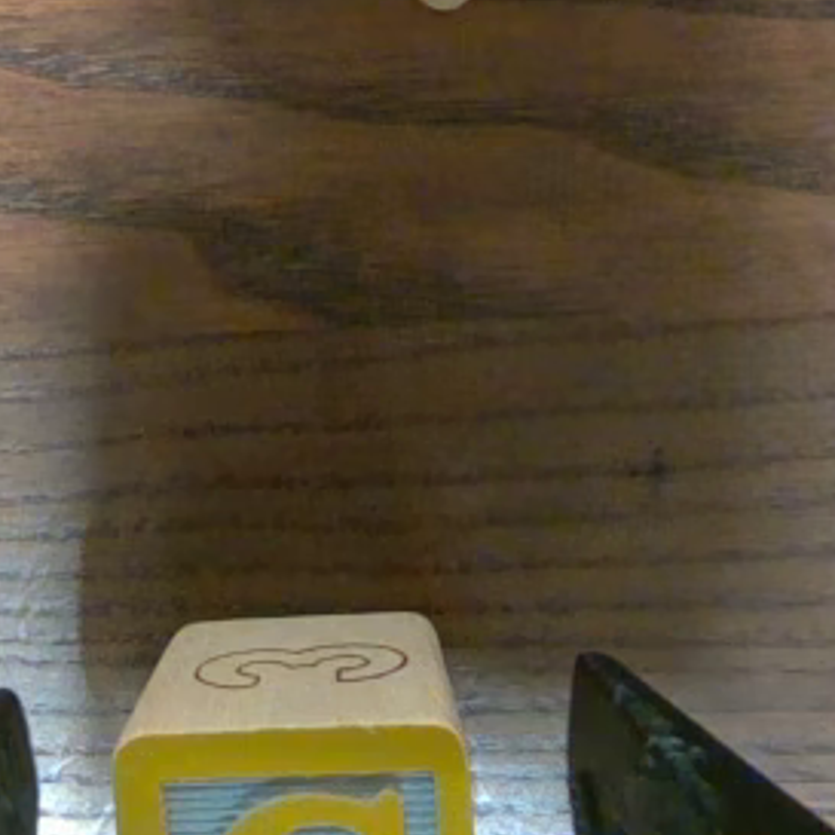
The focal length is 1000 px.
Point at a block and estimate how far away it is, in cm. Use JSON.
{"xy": [292, 781], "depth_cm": 7.9}
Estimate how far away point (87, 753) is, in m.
0.11
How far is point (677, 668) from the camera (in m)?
0.11
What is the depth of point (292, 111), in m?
0.11
